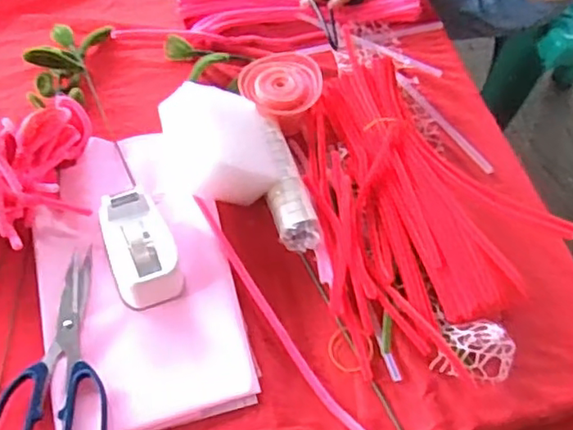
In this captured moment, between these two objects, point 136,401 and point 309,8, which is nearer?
point 136,401

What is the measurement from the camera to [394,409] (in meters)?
0.498

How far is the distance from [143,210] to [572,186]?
1.045m

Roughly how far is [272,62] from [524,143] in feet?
2.907

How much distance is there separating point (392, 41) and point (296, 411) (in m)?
0.456

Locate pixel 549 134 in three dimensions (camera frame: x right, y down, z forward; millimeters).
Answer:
(580, -177, 1356)

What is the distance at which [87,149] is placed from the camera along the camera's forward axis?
58.8 cm

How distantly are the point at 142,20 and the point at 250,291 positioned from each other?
0.369 metres

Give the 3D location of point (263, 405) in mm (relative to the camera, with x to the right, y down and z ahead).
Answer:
(-18, 150, 483)

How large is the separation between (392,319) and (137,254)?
0.222 m

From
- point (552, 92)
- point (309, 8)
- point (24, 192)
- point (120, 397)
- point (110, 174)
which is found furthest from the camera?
point (552, 92)

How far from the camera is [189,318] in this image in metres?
0.513

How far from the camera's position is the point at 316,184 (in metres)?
0.598

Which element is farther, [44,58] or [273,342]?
[44,58]

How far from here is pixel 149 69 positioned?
0.671 m

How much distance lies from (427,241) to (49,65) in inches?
16.59

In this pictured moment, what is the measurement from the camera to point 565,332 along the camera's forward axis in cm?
53.8

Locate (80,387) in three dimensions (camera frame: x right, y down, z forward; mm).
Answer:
(-158, 132, 467)

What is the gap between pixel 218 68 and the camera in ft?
2.251

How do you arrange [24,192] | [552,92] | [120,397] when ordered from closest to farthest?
[120,397]
[24,192]
[552,92]

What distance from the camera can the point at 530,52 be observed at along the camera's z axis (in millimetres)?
924

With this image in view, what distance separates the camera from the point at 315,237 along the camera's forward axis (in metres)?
0.560

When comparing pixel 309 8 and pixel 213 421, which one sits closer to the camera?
pixel 213 421
